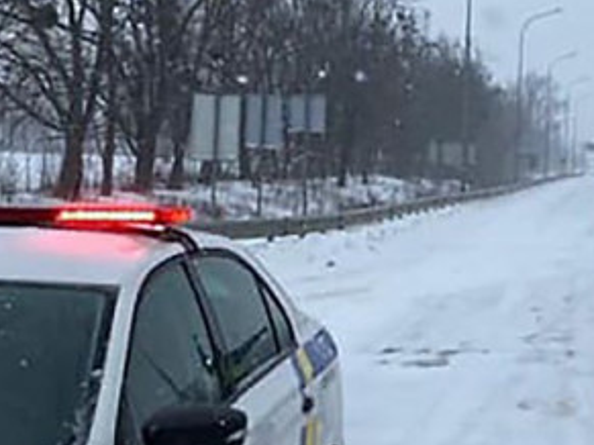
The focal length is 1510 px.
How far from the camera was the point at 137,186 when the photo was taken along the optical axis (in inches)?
2084

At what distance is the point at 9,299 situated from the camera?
4096 millimetres

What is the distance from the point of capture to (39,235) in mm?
4620

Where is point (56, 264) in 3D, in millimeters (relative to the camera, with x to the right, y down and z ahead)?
(-671, 117, 4239)

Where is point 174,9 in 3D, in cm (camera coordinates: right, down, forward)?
(-440, -770, 5457)

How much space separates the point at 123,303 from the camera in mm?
4077

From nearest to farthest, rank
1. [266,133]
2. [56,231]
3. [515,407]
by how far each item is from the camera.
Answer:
[56,231], [515,407], [266,133]

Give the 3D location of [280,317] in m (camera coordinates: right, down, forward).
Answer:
(-0.06, 0.36, 5.65)

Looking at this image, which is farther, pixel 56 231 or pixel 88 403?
pixel 56 231

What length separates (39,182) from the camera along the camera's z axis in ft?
161

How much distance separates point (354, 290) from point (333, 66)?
175 ft

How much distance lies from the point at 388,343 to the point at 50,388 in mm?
11533

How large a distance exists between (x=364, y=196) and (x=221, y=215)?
2852 cm

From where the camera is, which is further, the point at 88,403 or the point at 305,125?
the point at 305,125

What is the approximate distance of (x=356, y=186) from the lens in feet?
256

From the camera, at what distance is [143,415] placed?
3859 mm

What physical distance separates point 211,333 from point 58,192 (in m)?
40.9

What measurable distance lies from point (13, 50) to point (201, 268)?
41.5 meters

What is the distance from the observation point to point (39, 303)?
407 centimetres

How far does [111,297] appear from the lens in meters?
4.08

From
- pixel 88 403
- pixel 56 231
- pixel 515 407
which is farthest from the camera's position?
pixel 515 407

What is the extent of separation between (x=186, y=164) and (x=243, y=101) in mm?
36404
